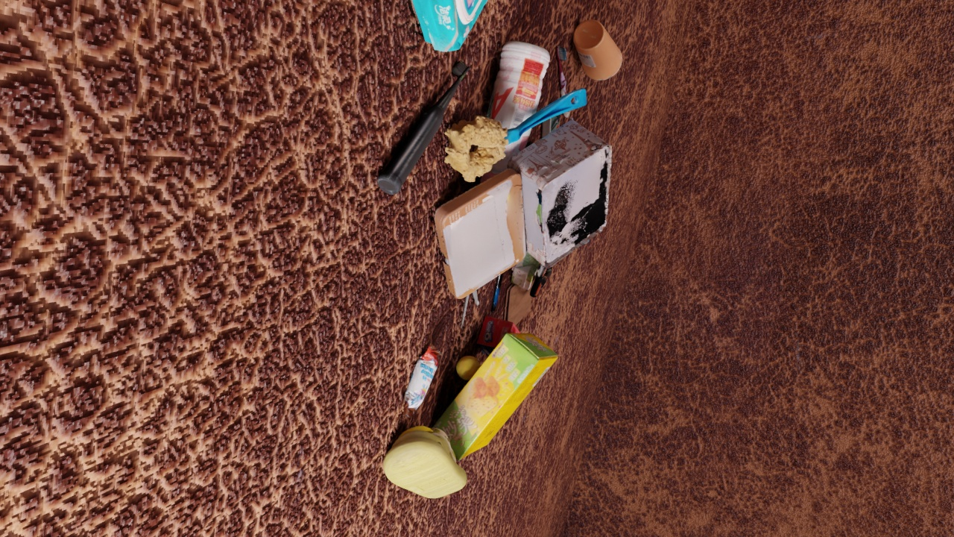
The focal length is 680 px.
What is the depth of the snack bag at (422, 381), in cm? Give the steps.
Opposite edges: (434, 346), (408, 409)
True span parallel to the image plane ≈ 9.4 cm
Span in the image = √((434 − 408)² + (409 − 346)²) = 68 px
Depth = focal length × true span / span in the image = 680 × 9.4 / 68 = 94.0 cm
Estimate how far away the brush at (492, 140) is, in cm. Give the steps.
Opposite edges: (460, 174), (585, 88)
True span parallel to the image plane ≈ 19.9 cm
Span in the image = √((585 − 460)² + (174 − 88)²) = 152 px
Depth = focal length × true span / span in the image = 680 × 19.9 / 152 = 89.0 cm
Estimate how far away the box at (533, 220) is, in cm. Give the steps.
Opposite edges: (444, 268), (611, 159)
True span parallel to the image plane ≈ 27.9 cm
Span in the image = √((611 − 444)² + (268 − 159)²) = 199 px
Depth = focal length × true span / span in the image = 680 × 27.9 / 199 = 95.3 cm
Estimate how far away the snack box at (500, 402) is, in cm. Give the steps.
Opposite edges: (538, 338), (451, 447)
True span parallel to the image plane ≈ 23.0 cm
Span in the image = √((538 − 451)² + (447 − 338)²) = 139 px
Depth = focal length × true span / span in the image = 680 × 23.0 / 139 = 112.5 cm
